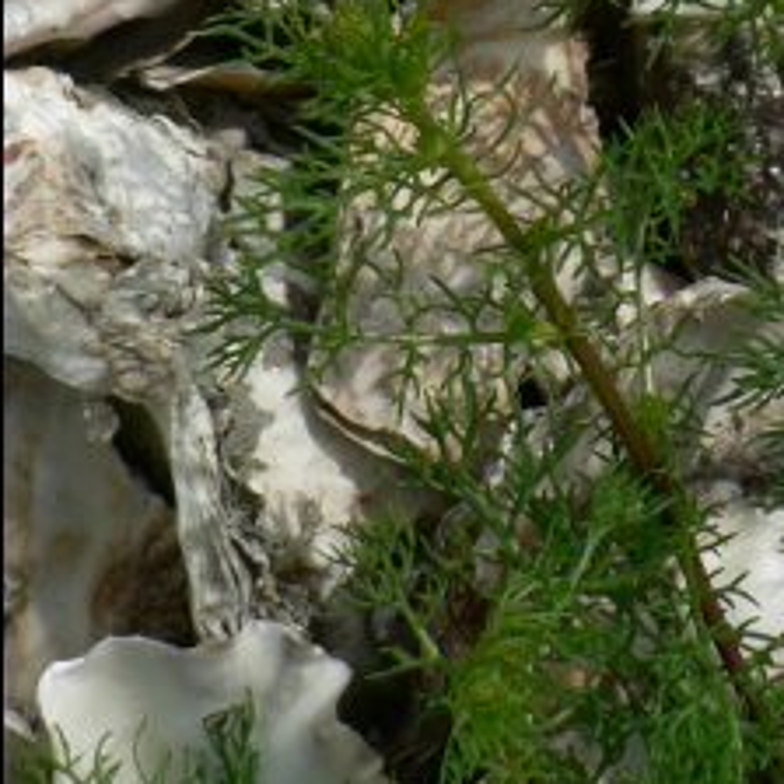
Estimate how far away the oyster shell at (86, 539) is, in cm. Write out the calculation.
Opposite edges: (29, 365), (27, 717)
Physical size ~ 4.7 cm
Size in the image = sqrt((29 - 27)**2 + (717 - 365)**2) = 352 px
Focal length ~ 6830 px
Distance from the camera = focal length * physical size / size in the image = 6830 * 4.7 / 352 = 91.2 cm
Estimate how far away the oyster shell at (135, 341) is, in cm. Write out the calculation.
Opposite edges: (167, 120), (200, 639)
Physical size ~ 6.9 cm
Size in the image = sqrt((200 - 167)**2 + (639 - 120)**2) = 520 px
Distance from the camera = focal length * physical size / size in the image = 6830 * 6.9 / 520 = 90.6 cm
